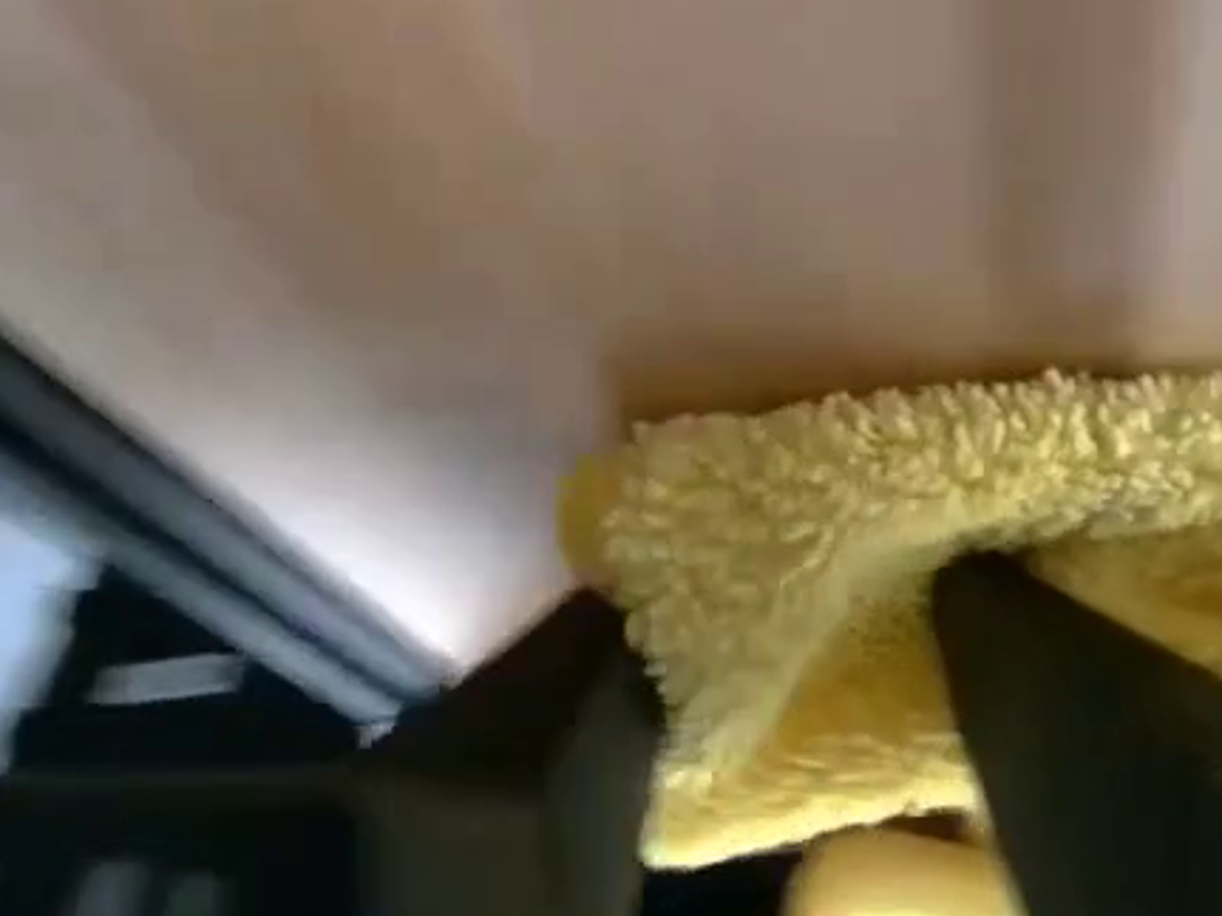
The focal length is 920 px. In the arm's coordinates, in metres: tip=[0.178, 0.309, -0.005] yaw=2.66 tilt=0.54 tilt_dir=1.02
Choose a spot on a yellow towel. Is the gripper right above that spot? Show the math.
Yellow towel: at (755, 548)
Going straight down, the gripper lands at: (822, 582)
Error right in the picture ~ -0.008 m
Error up in the picture ~ 0.022 m
Picture right, in the arm's axes = (cos(yaw), sin(yaw)) = (cos(2.66), sin(2.66)) = (-0.886, 0.463)
Picture up, in the arm's axes = (-sin(yaw), cos(yaw)) = (-0.463, -0.886)
Move = error right * picture right + error up * picture up = -0.008 * (-0.886, 0.463) + 0.022 * (-0.463, -0.886) = (-0.003, -0.023) m
Goal = tip + move = (0.178, 0.309) + (-0.003, -0.023) = (0.175, 0.286) m
Length of the move = sqrt((-0.003)**2 + (-0.023)**2) = 0.023 m
Lined up (within 0.02 m)? 0.023 >= 0.02, so no
